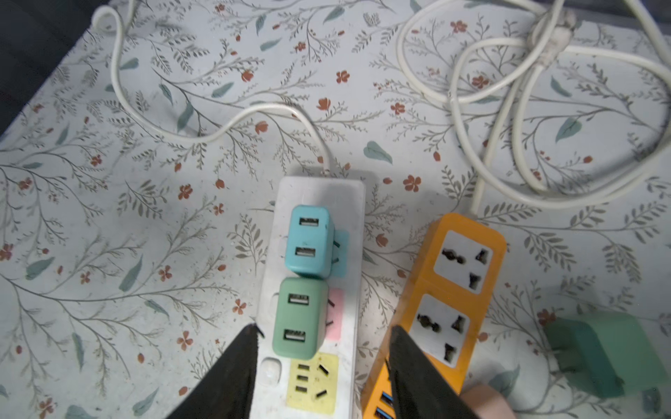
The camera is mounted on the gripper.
Question: Which way could the teal cube-shaped plastic plug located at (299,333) slide in the image and risk hitting the orange plastic power strip, right or left?
Answer: right

Question: Would pushing the orange plastic power strip to the left, as seen from the camera, move it toward the teal cube-shaped plastic plug?
Answer: yes

